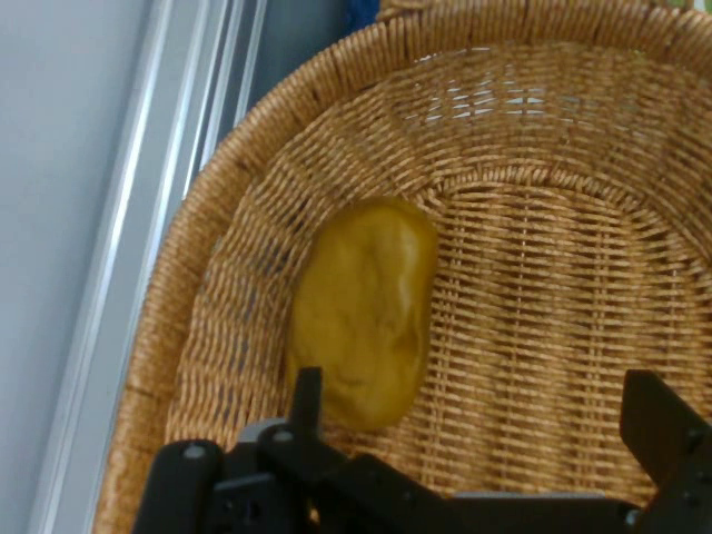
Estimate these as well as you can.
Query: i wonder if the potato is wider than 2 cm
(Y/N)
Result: Y
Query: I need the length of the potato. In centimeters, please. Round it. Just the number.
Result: 9
